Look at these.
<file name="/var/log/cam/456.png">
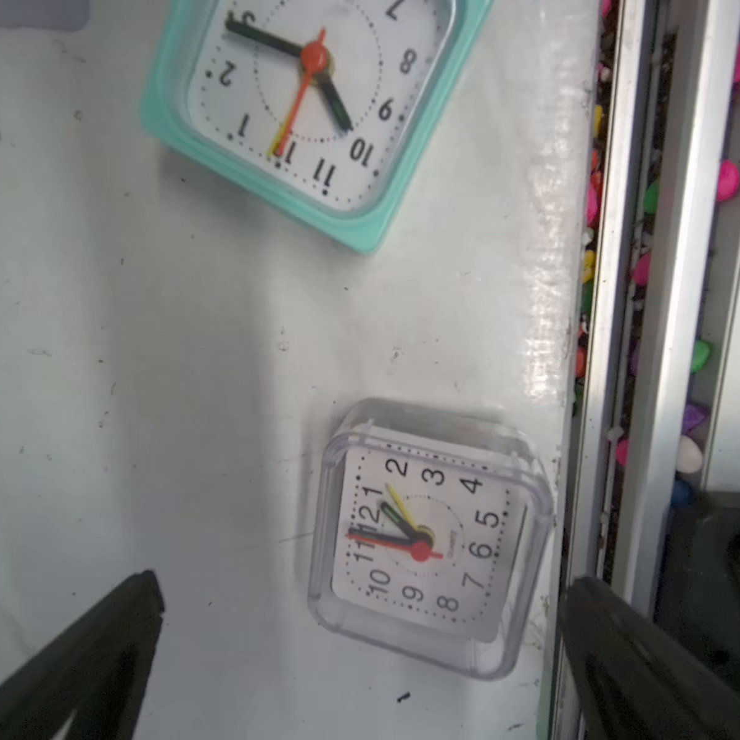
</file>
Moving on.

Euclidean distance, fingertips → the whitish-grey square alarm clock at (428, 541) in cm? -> 3.5
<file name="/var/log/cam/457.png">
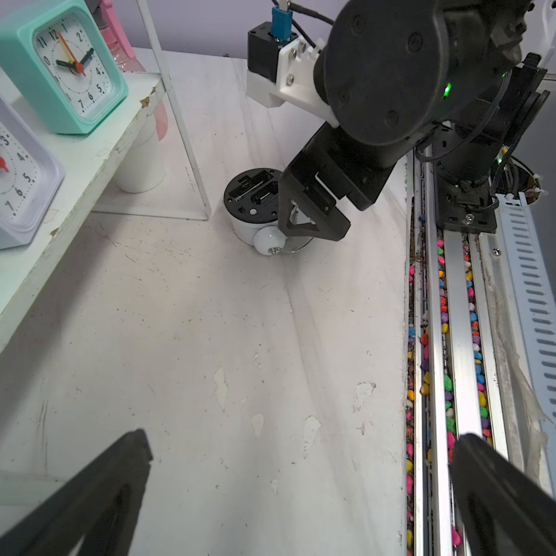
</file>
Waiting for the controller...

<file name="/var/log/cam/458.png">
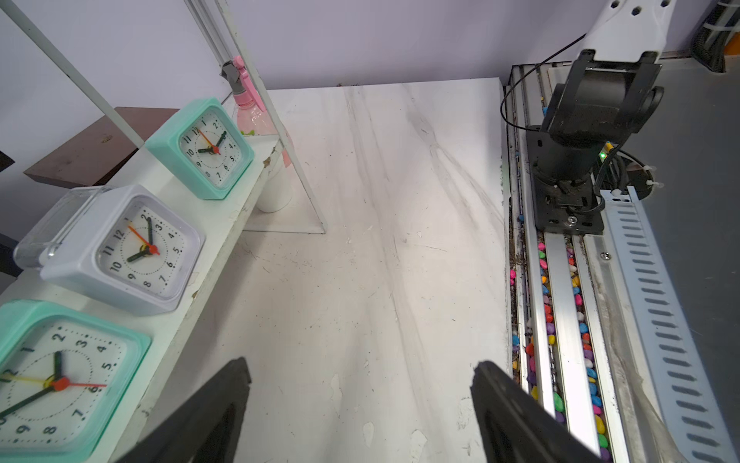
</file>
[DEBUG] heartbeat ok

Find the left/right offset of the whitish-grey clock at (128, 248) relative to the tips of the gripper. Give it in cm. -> left: 14.4
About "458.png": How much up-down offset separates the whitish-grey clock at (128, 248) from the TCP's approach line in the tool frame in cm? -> up: 0.6
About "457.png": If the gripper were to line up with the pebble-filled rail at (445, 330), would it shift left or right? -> right
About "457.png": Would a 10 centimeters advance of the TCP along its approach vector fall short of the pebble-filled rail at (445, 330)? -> Yes
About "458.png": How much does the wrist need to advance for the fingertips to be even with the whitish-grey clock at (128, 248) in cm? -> 7.5
